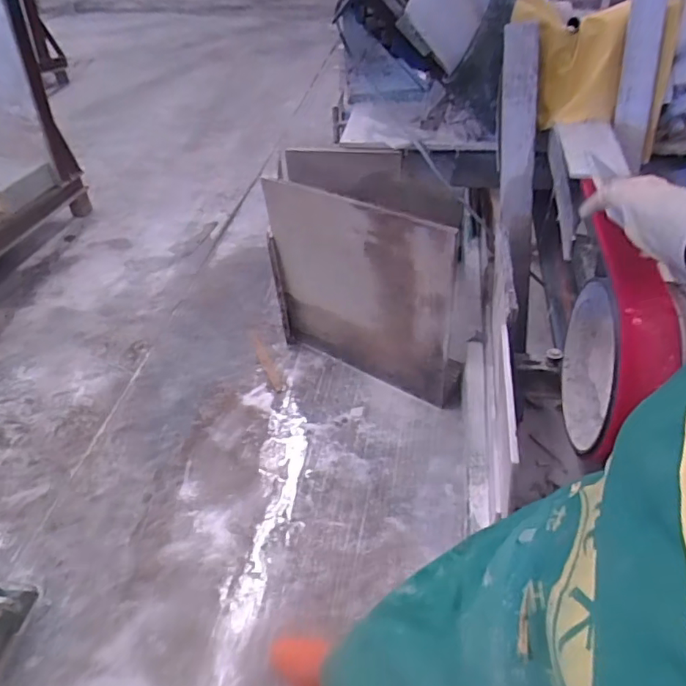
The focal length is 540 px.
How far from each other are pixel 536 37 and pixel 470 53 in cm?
12.0

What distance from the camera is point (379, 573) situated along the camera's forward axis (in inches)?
46.74

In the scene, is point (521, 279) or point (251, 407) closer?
point (521, 279)

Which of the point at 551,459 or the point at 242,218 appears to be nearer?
the point at 551,459

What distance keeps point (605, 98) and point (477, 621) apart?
3.460ft

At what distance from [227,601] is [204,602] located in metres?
0.051

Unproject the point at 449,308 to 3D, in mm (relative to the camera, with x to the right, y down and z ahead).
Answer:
(251, -82, 1277)

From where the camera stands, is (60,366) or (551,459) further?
(60,366)

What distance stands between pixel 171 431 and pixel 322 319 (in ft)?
1.747

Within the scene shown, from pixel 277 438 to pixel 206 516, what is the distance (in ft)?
0.899

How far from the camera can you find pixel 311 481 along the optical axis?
4.556 feet

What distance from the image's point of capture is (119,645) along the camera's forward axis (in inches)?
43.63

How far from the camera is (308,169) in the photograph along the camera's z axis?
188.4 cm

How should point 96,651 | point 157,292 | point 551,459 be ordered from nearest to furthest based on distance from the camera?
1. point 96,651
2. point 551,459
3. point 157,292

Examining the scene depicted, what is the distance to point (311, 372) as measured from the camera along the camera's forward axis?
1643 millimetres

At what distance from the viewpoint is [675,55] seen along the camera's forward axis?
1035mm

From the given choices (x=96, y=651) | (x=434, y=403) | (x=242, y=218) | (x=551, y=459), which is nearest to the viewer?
(x=96, y=651)

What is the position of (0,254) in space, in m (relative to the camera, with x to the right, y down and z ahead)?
(-1.281, -0.330, 2.027)

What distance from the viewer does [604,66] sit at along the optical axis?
1.065 meters

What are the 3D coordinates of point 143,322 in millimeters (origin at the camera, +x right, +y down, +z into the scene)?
(-675, -71, 1831)

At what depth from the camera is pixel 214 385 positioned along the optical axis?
5.347 ft

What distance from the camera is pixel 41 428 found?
5.033 ft

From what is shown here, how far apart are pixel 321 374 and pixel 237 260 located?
683 millimetres
